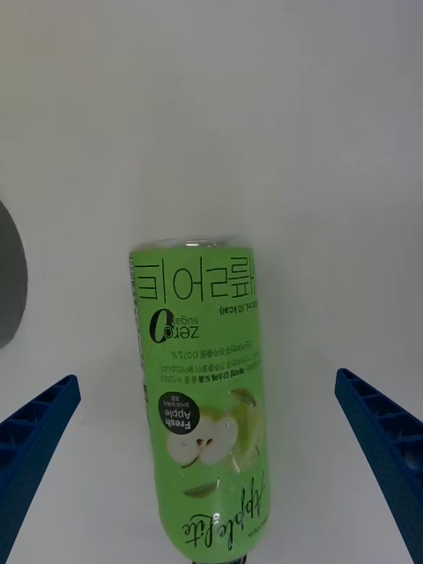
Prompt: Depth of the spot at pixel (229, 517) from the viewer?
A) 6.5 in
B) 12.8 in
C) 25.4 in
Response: A) 6.5 in

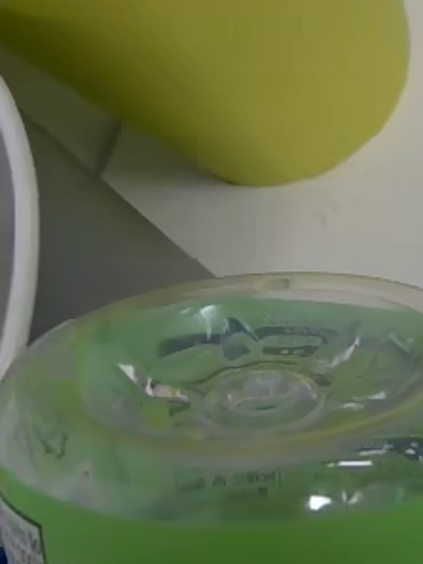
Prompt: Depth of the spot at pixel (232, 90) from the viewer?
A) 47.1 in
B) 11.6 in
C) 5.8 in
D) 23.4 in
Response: B) 11.6 in

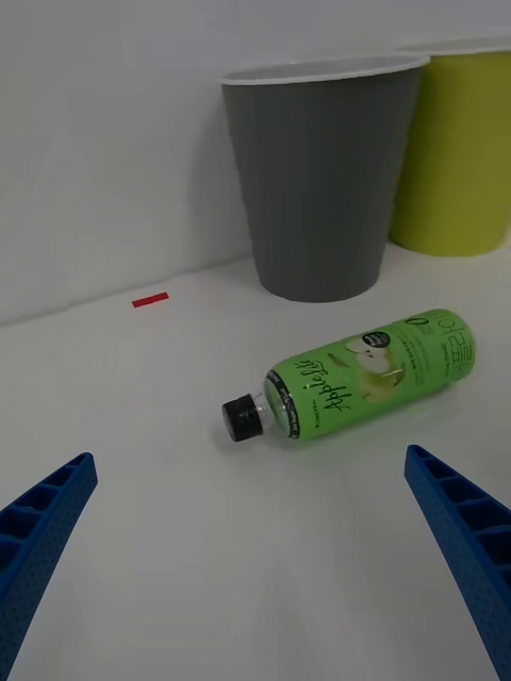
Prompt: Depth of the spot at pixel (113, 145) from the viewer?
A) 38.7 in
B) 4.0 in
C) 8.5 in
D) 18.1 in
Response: D) 18.1 in

